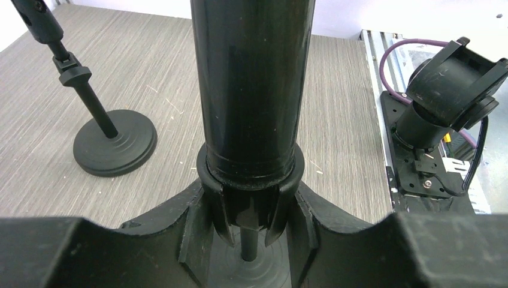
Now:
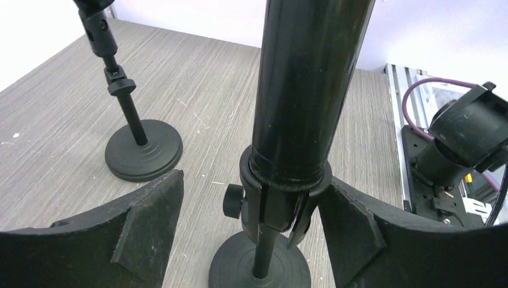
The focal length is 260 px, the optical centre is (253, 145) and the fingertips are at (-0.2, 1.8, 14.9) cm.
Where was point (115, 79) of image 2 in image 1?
[66, 68]
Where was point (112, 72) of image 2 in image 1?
[63, 60]
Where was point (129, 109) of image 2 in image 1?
[90, 100]
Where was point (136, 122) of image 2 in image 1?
[101, 114]
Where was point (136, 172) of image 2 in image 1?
[109, 166]
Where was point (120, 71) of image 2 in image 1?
[72, 59]
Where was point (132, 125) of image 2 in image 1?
[97, 118]
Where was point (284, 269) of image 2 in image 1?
[273, 248]
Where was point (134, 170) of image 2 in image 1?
[106, 165]
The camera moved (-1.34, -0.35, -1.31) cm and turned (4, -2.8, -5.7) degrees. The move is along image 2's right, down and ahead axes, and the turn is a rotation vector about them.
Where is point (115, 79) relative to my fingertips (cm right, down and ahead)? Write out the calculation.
Match in image 1: (66, 68)
Lens distortion: small
Corrected for the turn = (66, 68) rotated by (-4, 2.8, 5.7) degrees = (95, 73)
Parallax in x = 95 - 115 = -20 px
Pixels from centre = 95 - 253 = -158 px
Depth = (focal length * move right - pixels from centre * move ahead) / parallax = (260 * (-1.34) - (-158) * (-1.31)) / (-20) = (-348.4 - 206.98) / (-20) = -555.38 / (-20) = 27.8 cm
Right of the camera: about -15.0 cm
Down from the camera: about -7.1 cm
Offset = (right, down, depth) - fingertips = (-15.0, -7.1, 27.8) - (-0.2, 1.8, 14.9) = (-14.8, -8.9, 12.9) cm
Between the fingers? no
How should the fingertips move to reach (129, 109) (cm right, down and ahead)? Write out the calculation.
Match in image 1: (90, 100)
Lens distortion: small
Corrected for the turn = (90, 100) rotated by (-4, 2.8, 5.7) degrees = (113, 105)
Parallax in x = 113 - 129 = -16 px
Pixels from centre = 113 - 253 = -140 px
Depth = (focal length * move right - pixels from centre * move ahead) / parallax = (260 * (-1.34) - (-140) * (-1.31)) / (-16) = (-348.4 - 183.4) / (-16) = -531.8 / (-16) = 33.2 cm
Right of the camera: about -16.1 cm
Down from the camera: about -4.6 cm
Offset = (right, down, depth) - fingertips = (-16.1, -4.6, 33.2) - (-0.2, 1.8, 14.9) = (-15.9, -6.4, 18.3) cm
Between the fingers? no
